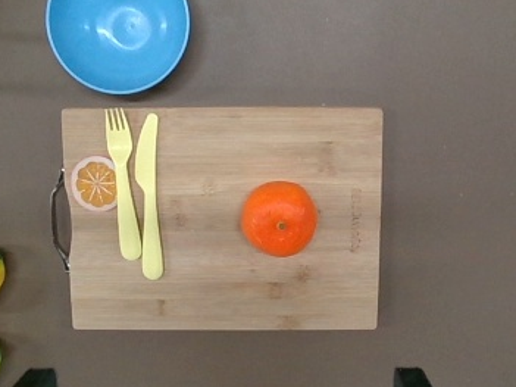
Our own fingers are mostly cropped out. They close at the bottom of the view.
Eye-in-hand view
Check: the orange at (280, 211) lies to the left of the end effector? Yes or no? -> no
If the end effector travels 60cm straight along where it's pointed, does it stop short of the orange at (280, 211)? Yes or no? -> no
